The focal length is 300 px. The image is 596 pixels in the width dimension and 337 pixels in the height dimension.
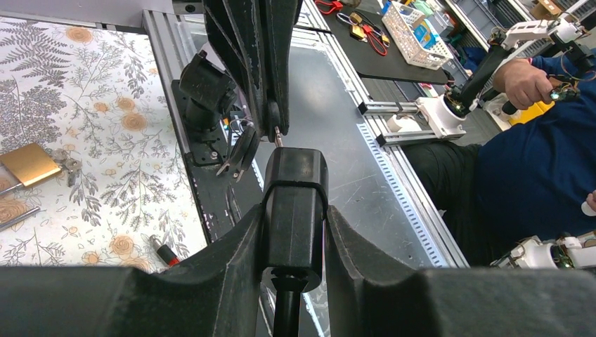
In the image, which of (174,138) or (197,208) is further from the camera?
(174,138)

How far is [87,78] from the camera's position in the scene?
0.53 metres

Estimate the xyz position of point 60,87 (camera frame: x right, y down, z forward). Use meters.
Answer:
(-0.398, -0.141, 0.498)

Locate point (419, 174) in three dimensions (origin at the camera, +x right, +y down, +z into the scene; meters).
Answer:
(0.340, 0.008, 0.856)

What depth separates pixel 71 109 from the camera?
1.599 feet

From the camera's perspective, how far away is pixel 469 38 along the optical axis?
3355mm

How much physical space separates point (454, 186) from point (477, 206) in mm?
101

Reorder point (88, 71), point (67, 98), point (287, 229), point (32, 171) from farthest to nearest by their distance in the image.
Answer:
point (88, 71)
point (67, 98)
point (32, 171)
point (287, 229)

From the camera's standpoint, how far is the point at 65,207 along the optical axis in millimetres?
415

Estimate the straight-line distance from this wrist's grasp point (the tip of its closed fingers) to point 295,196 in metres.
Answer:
0.04

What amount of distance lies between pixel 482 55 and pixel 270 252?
397.5 centimetres

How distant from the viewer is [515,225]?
0.84m

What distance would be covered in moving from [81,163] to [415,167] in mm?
773

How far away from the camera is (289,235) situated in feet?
0.35

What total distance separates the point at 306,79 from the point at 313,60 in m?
0.10

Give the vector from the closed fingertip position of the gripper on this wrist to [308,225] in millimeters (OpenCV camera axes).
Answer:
(6, 1, -38)

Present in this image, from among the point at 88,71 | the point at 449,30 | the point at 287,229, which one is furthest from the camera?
the point at 449,30

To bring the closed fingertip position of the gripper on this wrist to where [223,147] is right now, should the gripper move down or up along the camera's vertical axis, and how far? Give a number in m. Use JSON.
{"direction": "up", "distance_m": 0.064}

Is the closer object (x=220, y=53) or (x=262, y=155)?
(x=220, y=53)

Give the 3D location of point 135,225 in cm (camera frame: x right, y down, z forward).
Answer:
(-24.3, 8.0, 44.4)

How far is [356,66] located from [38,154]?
87.7cm

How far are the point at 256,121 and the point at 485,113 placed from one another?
409.6cm

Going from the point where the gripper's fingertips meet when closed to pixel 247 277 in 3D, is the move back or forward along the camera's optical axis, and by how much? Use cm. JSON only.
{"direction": "back", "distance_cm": 6.2}

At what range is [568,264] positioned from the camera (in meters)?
0.78

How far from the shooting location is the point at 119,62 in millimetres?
575

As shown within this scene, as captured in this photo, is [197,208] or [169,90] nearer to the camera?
[197,208]

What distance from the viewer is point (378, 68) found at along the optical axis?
1080 mm
